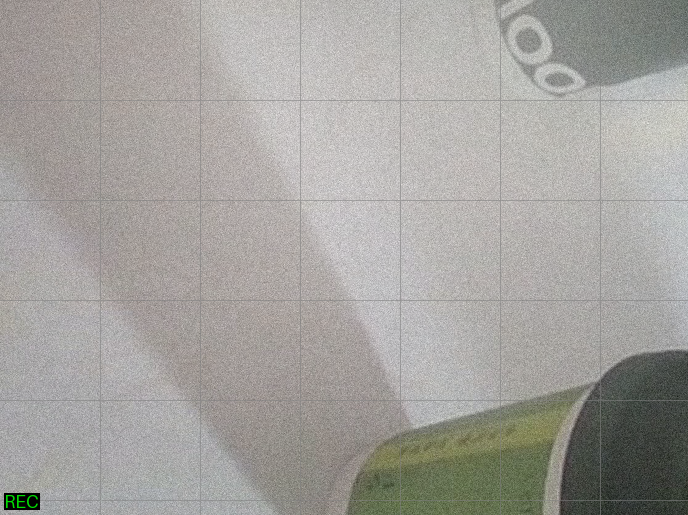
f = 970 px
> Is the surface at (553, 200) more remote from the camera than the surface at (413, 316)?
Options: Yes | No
Yes
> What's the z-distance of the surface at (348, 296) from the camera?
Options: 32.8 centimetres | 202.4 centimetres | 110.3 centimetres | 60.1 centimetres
32.8 centimetres
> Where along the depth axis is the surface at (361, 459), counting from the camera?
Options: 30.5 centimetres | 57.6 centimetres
30.5 centimetres
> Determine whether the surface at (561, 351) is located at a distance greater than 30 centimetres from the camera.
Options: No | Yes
Yes
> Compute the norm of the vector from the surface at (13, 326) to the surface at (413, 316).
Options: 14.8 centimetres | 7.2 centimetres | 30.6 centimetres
14.8 centimetres
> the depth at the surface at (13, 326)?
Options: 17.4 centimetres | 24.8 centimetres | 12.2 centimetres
24.8 centimetres
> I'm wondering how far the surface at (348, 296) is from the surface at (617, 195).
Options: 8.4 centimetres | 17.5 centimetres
17.5 centimetres
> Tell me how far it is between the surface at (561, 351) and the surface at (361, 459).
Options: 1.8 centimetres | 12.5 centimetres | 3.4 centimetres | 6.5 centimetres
12.5 centimetres
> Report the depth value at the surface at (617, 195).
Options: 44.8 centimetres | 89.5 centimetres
44.8 centimetres
